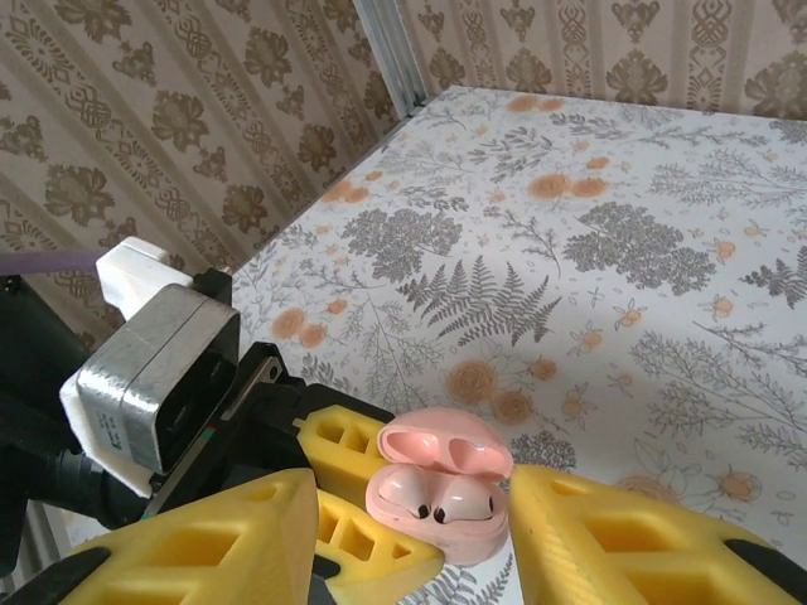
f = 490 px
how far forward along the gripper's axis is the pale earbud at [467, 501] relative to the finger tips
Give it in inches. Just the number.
1.7
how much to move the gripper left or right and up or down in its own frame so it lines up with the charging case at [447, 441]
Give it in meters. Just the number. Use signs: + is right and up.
+0.013, -0.040
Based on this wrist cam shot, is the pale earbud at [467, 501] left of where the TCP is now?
Nope
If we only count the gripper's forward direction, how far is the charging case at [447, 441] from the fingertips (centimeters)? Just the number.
6.0
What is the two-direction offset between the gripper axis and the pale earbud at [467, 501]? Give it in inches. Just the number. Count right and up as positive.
+0.7, -1.9
